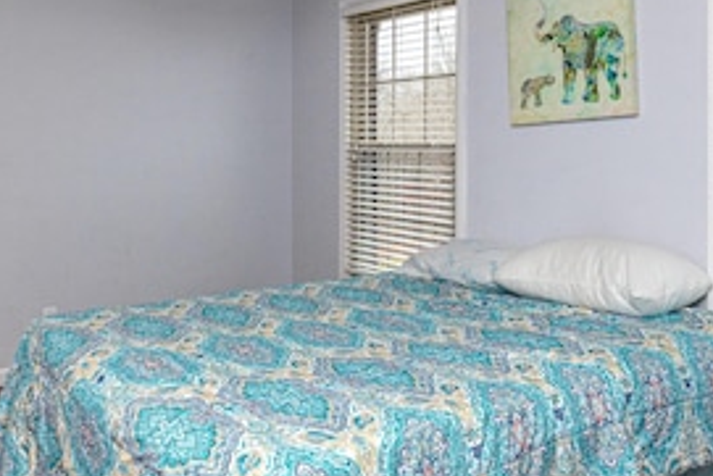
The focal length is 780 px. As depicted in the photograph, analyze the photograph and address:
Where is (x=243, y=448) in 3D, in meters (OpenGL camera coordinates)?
(-0.23, -0.41, -1.60)

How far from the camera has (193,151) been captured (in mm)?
4599

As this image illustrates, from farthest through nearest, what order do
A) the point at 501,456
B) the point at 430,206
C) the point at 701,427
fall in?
the point at 430,206, the point at 701,427, the point at 501,456

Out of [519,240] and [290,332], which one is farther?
[519,240]

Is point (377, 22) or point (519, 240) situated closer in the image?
point (519, 240)

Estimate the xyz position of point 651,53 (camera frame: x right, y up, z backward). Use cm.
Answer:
(110, 70, -295)

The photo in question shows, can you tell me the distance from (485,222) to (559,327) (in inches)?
46.4

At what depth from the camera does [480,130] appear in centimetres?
369

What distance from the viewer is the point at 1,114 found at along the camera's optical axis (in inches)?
153

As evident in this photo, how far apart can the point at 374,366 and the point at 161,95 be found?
2.82m

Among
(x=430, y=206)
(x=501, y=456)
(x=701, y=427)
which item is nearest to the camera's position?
(x=501, y=456)

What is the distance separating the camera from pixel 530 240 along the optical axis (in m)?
3.50

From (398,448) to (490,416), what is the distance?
0.29 metres

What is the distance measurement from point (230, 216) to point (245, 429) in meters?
3.23

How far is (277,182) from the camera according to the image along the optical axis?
16.3 ft

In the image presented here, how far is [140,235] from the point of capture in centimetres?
445

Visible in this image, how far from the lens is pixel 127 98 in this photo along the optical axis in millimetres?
4310

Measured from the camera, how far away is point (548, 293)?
9.58ft

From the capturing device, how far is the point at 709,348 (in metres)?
2.52

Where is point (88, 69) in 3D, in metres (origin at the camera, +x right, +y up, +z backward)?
(-1.49, 0.94, -4.15)

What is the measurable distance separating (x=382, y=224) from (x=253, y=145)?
1.05 metres

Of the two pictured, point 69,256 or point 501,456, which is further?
point 69,256

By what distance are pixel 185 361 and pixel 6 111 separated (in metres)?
2.44
